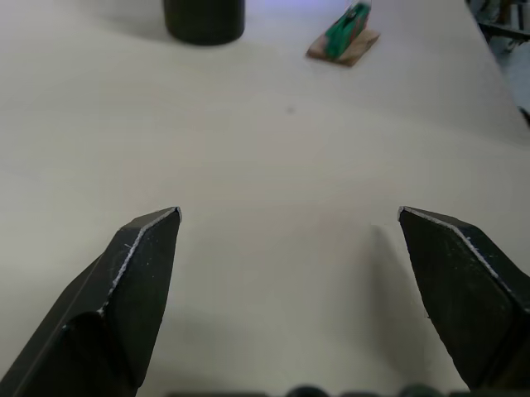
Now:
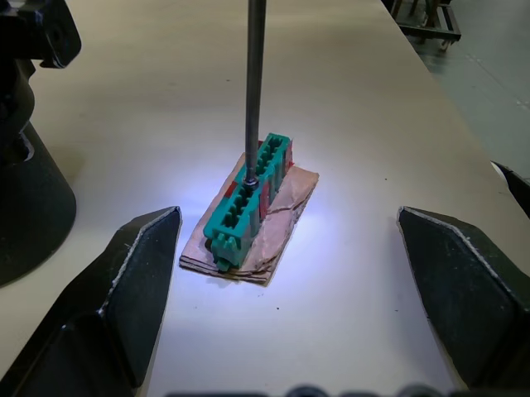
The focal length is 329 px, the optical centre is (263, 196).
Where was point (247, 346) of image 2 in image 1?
[342, 89]
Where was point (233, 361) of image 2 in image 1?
[335, 92]
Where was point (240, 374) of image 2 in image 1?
[339, 95]
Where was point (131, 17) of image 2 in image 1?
out of view
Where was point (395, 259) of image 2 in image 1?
[422, 75]
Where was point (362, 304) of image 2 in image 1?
[401, 86]
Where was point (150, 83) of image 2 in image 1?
out of view
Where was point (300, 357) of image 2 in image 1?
[367, 96]
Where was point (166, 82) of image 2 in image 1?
out of view
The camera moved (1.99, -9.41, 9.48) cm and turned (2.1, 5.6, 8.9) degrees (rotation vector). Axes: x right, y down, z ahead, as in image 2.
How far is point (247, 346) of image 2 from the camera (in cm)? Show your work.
Same point in image 1: (342, 89)
Lens distortion: small
Corrected for the turn = (342, 89) rotated by (-2.1, -5.6, -8.9) degrees = (292, 96)
Parallax in y = 96 - 346 = -250 px
Pixels from centre = 96 - 196 = -100 px
Depth = (focal length * move down - pixels from centre * move ahead) / parallax = (329 * (-9.41) - (-100) * 9.48) / (-250) = (-3095.89 - (-948)) / (-250) = -2147.89 / (-250) = 8.6 cm
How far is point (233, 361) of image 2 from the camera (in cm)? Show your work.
Same point in image 1: (335, 92)
Lens distortion: small
Corrected for the turn = (335, 92) rotated by (-2.1, -5.6, -8.9) degrees = (286, 99)
Parallax in y = 99 - 361 = -262 px
Pixels from centre = 99 - 196 = -97 px
Depth = (focal length * move down - pixels from centre * move ahead) / parallax = (329 * (-9.41) - (-97) * 9.48) / (-262) = (-3095.89 - (-919.56)) / (-262) = -2176.33 / (-262) = 8.3 cm
